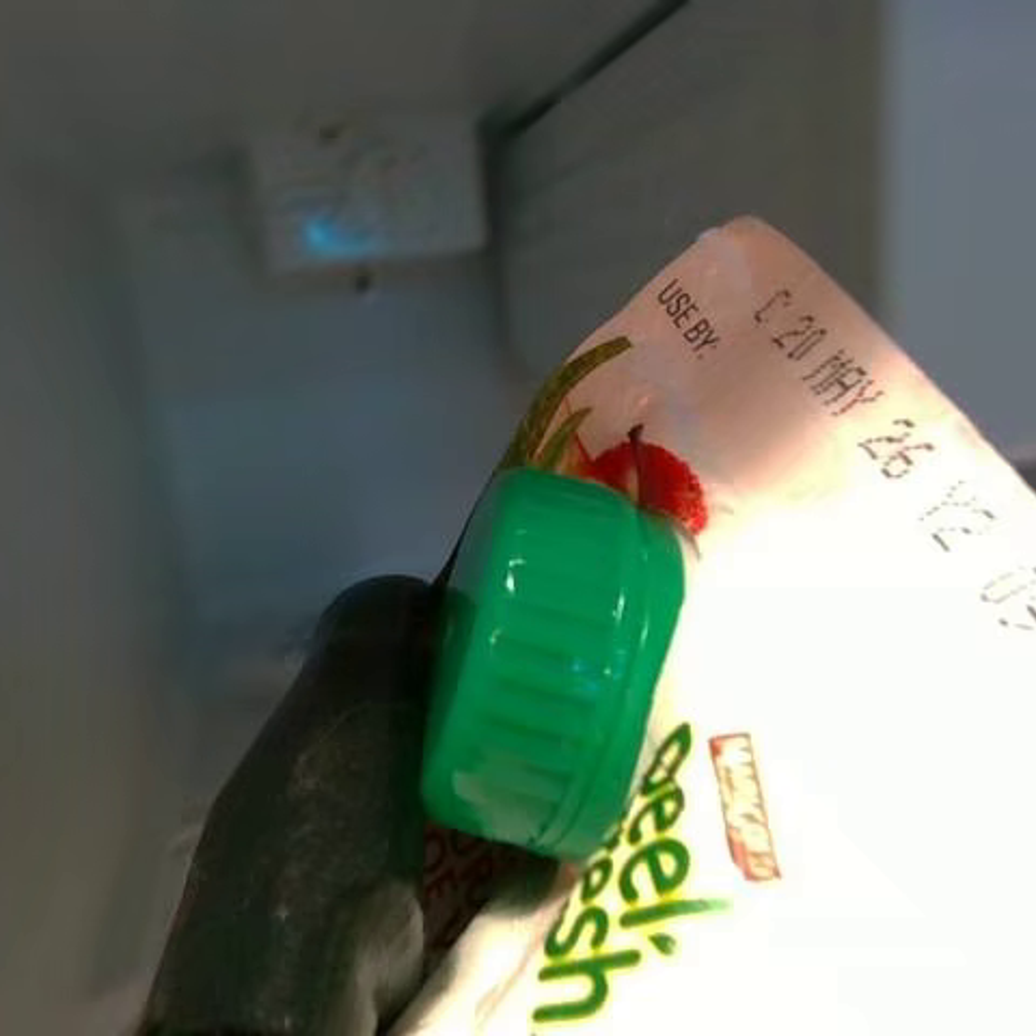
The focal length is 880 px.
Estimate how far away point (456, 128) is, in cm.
31.9
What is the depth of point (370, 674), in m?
0.07
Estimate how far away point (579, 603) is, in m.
0.06
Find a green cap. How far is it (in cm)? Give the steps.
Location: (564, 588)
Edges: (498, 839), (595, 485)
Span in pixels = sqrt((595 - 498)^2 + (839 - 485)^2) = 367 px
True span: about 2.7 cm
Distance = focal length * true span / span in pixels = 880 * 2.7 / 367 = 6.5 cm
